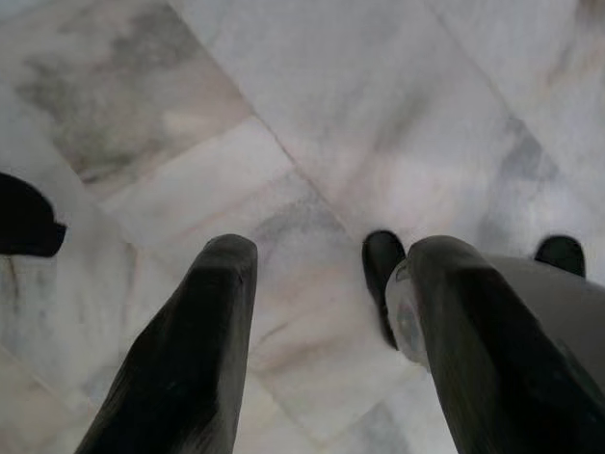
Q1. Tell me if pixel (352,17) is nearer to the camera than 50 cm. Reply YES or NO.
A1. NO

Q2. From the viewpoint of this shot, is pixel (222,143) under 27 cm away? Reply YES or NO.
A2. NO

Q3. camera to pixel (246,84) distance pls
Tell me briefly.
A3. It's roughly 64 cm from the lens.

